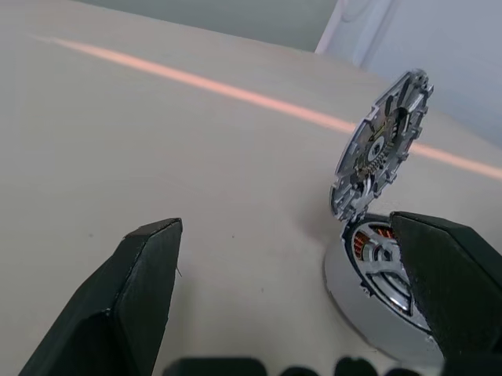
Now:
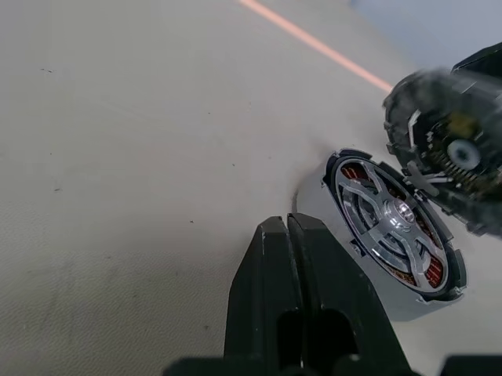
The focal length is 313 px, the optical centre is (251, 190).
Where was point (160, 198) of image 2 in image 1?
[206, 309]
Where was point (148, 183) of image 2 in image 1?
[194, 296]
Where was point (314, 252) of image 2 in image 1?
on the gripper
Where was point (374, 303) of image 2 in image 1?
on the gripper
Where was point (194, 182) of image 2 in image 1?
[235, 287]
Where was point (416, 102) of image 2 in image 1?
moved
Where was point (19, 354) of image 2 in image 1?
out of view
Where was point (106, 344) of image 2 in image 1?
out of view
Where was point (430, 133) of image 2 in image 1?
moved
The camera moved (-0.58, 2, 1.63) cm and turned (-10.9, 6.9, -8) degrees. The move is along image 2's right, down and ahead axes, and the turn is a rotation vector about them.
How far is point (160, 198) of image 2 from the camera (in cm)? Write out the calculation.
Match in image 1: (206, 309)
Lens distortion: small
With the camera's turn undone = (206, 309) rotated by (10.9, -6.9, 8) degrees = (158, 237)
Disparity in y = 237 - 198 = 39 px
Pixels from centre = 237 - 190 = 47 px
Depth = (focal length * move down - pixels from centre * move ahead) / disparity = (313 * 2 - 47 * 1.63) / 39 = (626 - 76.61) / 39 = 549.39 / 39 = 14.1 cm
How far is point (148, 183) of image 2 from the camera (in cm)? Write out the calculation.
Match in image 1: (194, 296)
Lens distortion: small
With the camera's turn undone = (194, 296) rotated by (10.9, -6.9, 8) degrees = (147, 224)
Disparity in y = 224 - 183 = 41 px
Pixels from centre = 224 - 190 = 34 px
Depth = (focal length * move down - pixels from centre * move ahead) / disparity = (313 * 2 - 34 * 1.63) / 41 = (626 - 55.42) / 41 = 570.58 / 41 = 13.9 cm
